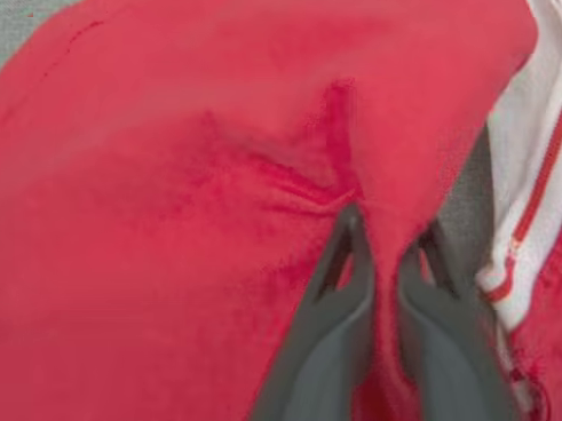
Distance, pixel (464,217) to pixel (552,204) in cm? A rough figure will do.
3
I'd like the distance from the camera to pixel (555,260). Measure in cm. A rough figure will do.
14
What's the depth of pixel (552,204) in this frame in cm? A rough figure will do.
14
